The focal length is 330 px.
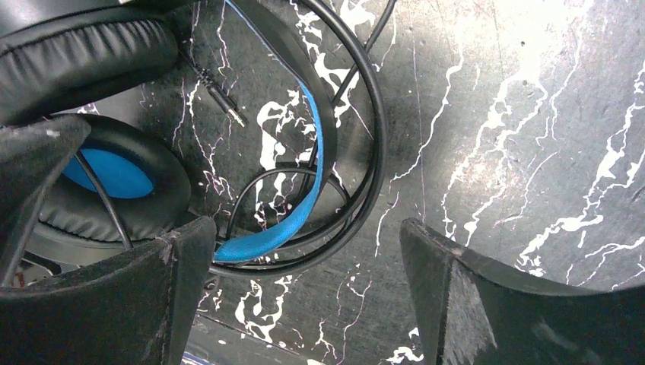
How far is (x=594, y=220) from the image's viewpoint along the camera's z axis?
0.19 meters

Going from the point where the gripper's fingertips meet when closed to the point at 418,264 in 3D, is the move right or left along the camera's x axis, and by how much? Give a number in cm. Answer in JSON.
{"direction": "right", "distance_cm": 4.4}

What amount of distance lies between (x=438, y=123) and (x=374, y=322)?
164 mm

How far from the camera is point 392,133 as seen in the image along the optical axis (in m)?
0.20

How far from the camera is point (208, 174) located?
0.25 meters

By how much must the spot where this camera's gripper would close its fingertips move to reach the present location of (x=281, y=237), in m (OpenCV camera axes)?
(-0.017, 0.013, 0.046)

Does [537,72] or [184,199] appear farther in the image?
[184,199]

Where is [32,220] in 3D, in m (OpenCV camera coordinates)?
(-0.114, 0.013, 0.128)

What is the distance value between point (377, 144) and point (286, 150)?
0.06 metres

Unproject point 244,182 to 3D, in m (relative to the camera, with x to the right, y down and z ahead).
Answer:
(-0.058, -0.003, 0.242)

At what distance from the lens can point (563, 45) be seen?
0.16 meters

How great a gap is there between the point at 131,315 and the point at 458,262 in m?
0.09

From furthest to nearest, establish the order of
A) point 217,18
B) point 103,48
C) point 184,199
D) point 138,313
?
point 184,199 → point 217,18 → point 103,48 → point 138,313

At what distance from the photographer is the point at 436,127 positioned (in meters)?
0.19

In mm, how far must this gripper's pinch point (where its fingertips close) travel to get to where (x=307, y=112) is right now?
89

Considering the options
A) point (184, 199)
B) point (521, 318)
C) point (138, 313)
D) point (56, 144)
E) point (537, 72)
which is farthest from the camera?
point (184, 199)

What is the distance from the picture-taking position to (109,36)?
0.478 ft

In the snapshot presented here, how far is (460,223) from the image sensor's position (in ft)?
0.70

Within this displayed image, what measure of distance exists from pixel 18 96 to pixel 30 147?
4.1 cm

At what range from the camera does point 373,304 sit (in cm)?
25.7

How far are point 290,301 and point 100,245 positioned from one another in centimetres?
15.1

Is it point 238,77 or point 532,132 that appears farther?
point 238,77

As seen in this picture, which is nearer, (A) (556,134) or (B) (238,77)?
(A) (556,134)

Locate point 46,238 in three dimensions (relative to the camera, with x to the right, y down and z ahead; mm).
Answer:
(-144, 27, 169)

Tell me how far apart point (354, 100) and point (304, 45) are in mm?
44

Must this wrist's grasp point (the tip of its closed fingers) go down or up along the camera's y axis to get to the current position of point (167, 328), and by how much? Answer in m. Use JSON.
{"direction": "down", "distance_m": 0.027}

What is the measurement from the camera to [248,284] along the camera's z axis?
28.1 centimetres
